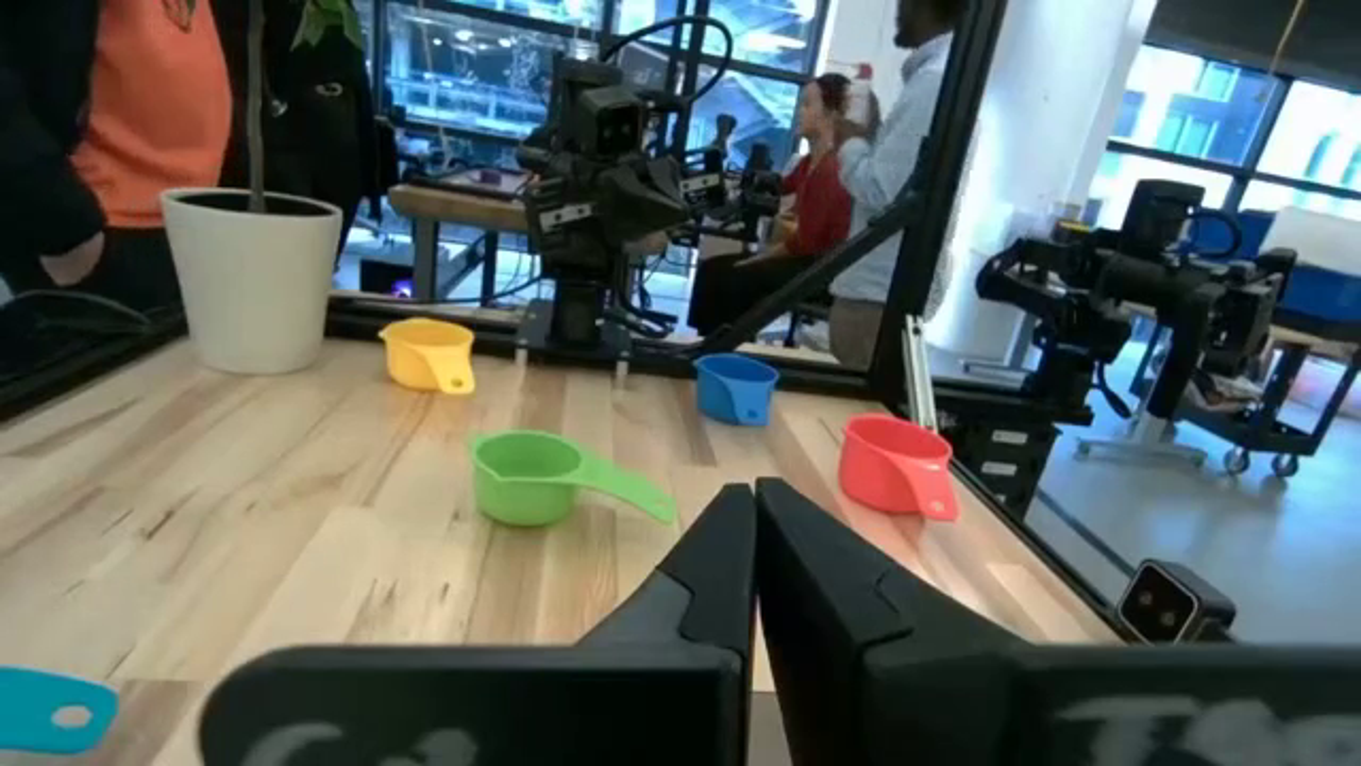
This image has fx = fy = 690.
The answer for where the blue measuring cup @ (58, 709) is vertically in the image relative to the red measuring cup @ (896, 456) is down.
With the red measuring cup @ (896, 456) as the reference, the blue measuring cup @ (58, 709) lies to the left in the picture.
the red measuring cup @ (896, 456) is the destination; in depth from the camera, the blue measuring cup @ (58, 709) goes farther
